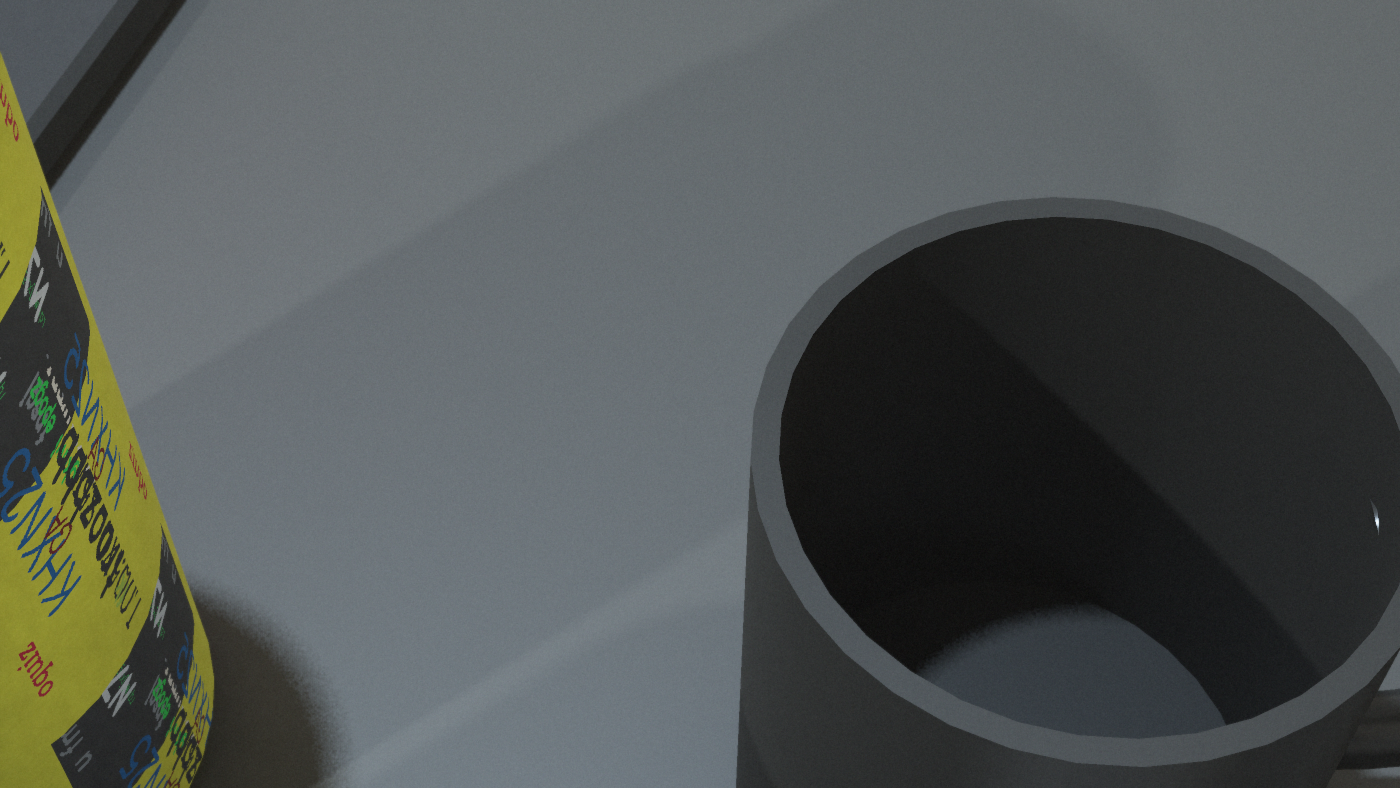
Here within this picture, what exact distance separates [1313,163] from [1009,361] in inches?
4.79

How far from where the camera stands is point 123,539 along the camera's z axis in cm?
25.1

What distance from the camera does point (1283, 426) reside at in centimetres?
25.6

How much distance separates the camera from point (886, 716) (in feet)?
0.71

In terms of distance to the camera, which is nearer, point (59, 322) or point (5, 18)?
point (59, 322)

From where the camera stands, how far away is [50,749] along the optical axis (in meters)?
0.25

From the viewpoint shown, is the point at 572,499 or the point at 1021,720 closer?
the point at 1021,720

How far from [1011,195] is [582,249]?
72mm

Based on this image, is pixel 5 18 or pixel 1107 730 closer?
pixel 1107 730

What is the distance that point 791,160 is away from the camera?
36.6 cm

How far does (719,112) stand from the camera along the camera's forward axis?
0.37 m

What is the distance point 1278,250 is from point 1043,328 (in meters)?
0.11

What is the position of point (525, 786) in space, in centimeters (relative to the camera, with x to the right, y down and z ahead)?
(-2.4, 5.4, 29.7)

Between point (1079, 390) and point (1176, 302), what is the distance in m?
0.02

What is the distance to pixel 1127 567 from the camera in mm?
300

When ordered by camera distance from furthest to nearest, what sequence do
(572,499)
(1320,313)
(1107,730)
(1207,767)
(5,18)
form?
1. (5,18)
2. (572,499)
3. (1107,730)
4. (1320,313)
5. (1207,767)

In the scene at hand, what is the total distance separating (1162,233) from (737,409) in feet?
0.33

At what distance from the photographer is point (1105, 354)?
26.7 cm

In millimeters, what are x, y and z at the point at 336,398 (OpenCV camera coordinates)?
(-56, 1, 336)

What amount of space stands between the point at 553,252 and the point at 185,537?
0.08 metres

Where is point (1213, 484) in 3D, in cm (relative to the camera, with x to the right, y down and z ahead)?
(6.5, 1.1, 27.5)

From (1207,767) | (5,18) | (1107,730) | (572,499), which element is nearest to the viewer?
(1207,767)

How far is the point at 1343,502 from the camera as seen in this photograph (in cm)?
24.9
